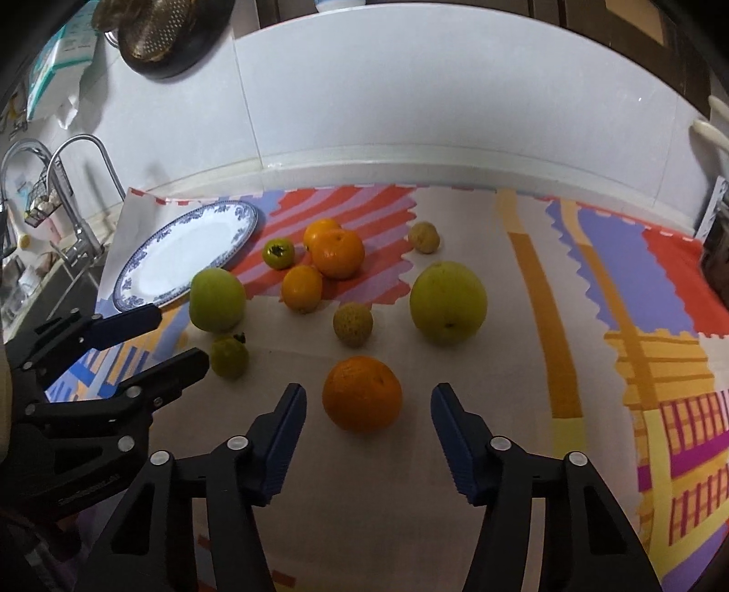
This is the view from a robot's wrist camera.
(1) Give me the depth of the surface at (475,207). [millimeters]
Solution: 287 mm.
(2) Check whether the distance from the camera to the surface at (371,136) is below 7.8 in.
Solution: No.
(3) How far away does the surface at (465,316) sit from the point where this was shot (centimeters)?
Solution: 15.4 cm.
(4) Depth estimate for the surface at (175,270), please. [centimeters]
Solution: 27.6 cm.
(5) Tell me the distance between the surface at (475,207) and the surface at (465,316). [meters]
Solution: 0.193 m.
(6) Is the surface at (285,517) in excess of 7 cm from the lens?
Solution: Yes.
